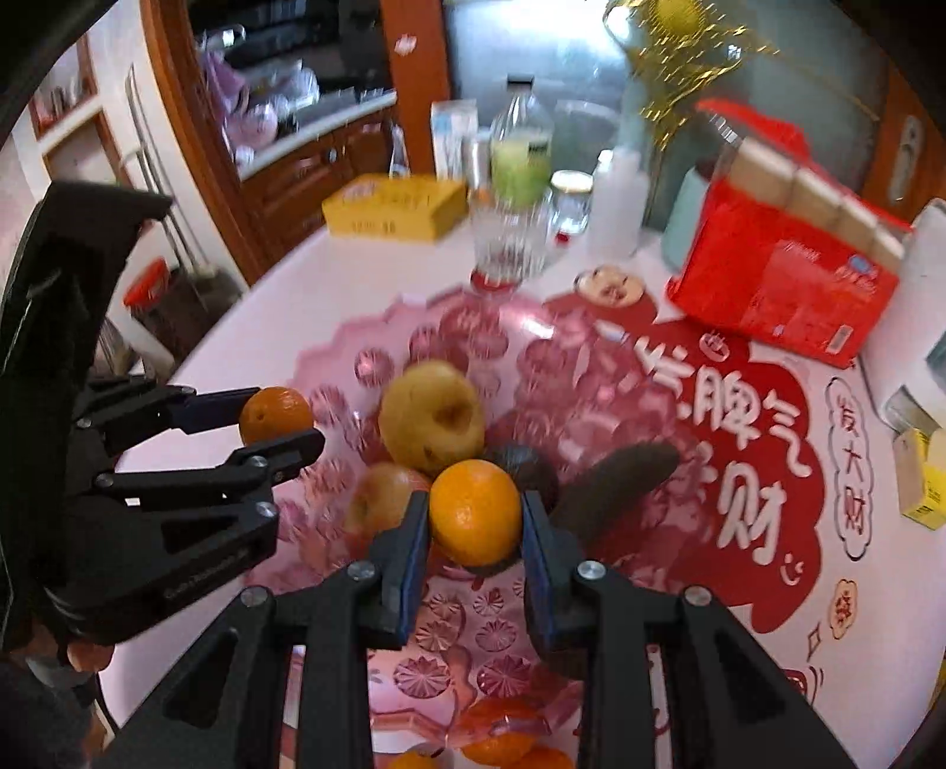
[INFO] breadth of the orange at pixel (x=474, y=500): 0.029 m
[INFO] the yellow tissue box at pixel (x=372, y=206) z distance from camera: 0.395 m
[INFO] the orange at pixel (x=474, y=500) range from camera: 0.106 m
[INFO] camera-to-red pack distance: 0.234 m
